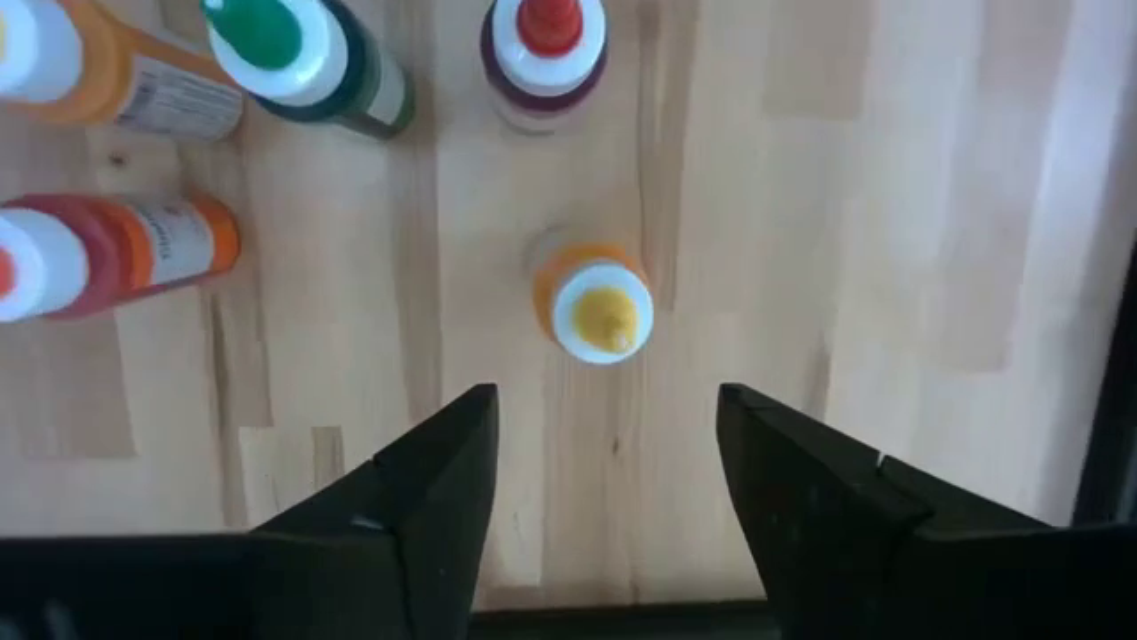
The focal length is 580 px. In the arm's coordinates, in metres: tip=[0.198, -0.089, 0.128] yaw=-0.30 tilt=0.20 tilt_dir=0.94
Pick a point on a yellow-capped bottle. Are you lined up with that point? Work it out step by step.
Yellow-capped bottle: pixel (599, 308)
Going straight down, the gripper lands at: (596, 363)
Gap right in the image ≈ 0.001 m
Gap up in the image ≈ 0.014 m
Image right, in the arm's axes = (cos(yaw), sin(yaw)) = (cos(-0.30), sin(-0.30)) = (0.955, -0.296)
Image up, in the arm's axes = (-sin(yaw), cos(yaw)) = (0.296, 0.955)
Move = gap right * image right + gap up * image up = 0.001 * (0.955, -0.296) + 0.014 * (0.296, 0.955) = (0.005, 0.013) m
Target = tip + move = (0.198, -0.089) + (0.005, 0.013) = (0.203, -0.076) m
Distance to move = sqrt(0.005^2 + 0.013^2) = 0.014 m
Lined up (within 0.02 m)? 0.014 < 0.02, so yes
